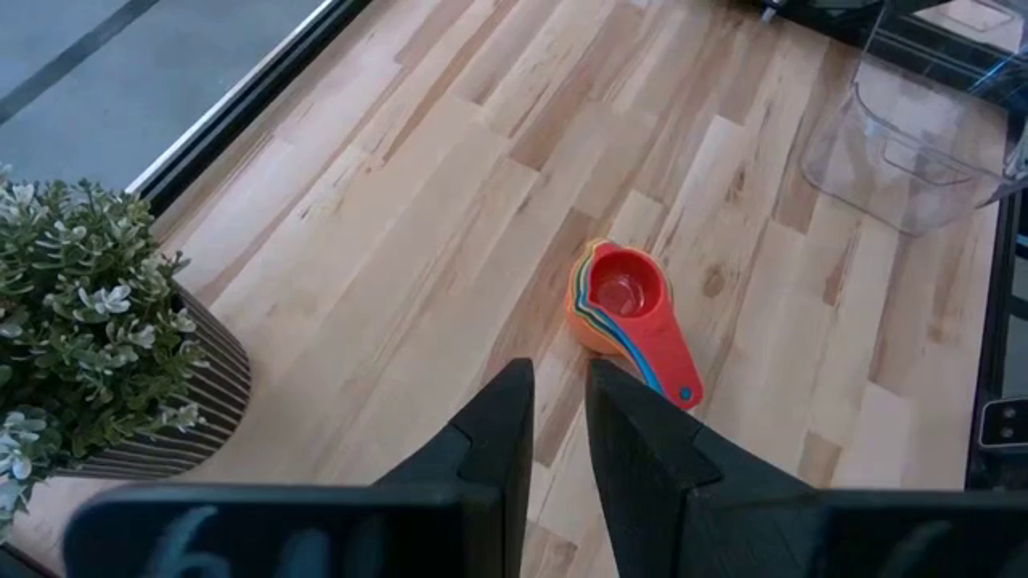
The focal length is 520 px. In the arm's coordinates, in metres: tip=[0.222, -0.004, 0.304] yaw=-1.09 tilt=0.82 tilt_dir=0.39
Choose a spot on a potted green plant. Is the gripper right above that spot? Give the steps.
Potted green plant: at (126, 368)
Spot straight below the gripper: (492, 505)
Error right in the image ~ -0.190 m
Error up in the image ~ 0.047 m
Image right, in the arm's axes = (cos(yaw), sin(yaw)) = (cos(-1.09), sin(-1.09)) = (0.462, -0.887)
Image up, in the arm's axes = (-sin(yaw), cos(yaw)) = (0.887, 0.462)
Move = error right * image right + error up * image up = -0.190 * (0.462, -0.887) + 0.047 * (0.887, 0.462) = (-0.046, 0.190) m
Goal = tip + move = (0.222, -0.004) + (-0.046, 0.190) = (0.176, 0.186) m
Distance to move = sqrt((-0.046)**2 + 0.190**2) = 0.195 m
Lined up (within 0.02 m)? 0.195 >= 0.02, so no
